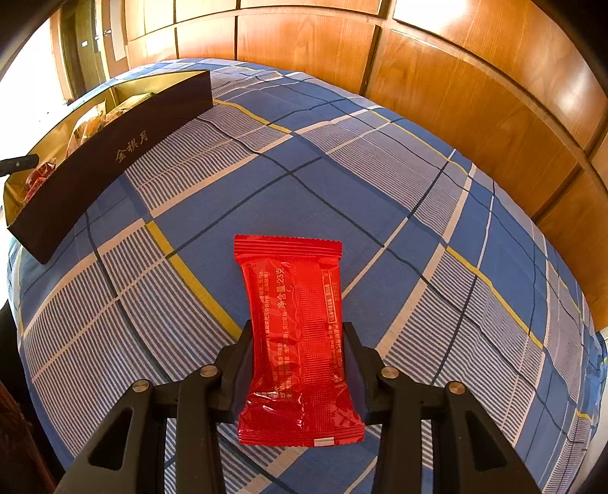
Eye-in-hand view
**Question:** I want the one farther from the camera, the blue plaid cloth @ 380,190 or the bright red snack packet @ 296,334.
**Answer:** blue plaid cloth

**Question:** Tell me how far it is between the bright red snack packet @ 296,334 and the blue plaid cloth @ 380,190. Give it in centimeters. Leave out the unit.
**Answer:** 14.7

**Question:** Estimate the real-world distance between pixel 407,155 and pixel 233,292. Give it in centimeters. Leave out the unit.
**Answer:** 23.5

